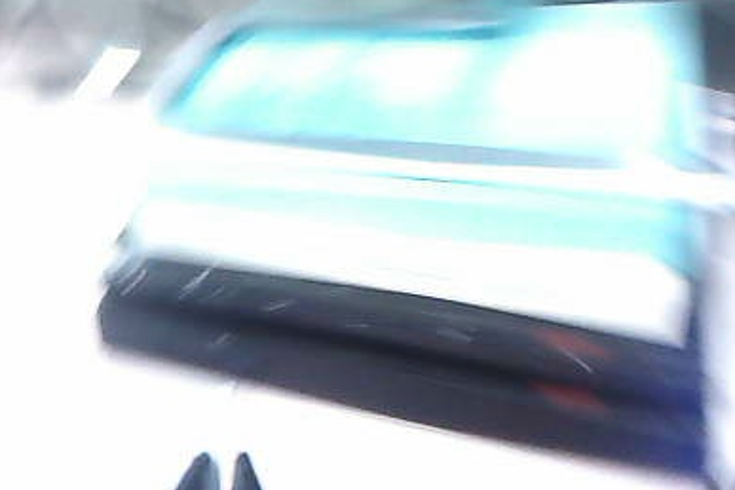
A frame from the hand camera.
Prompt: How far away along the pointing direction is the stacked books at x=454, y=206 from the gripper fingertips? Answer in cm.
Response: 24.6 centimetres

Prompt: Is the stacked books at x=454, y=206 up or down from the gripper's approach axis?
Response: down

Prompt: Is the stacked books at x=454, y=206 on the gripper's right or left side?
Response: right

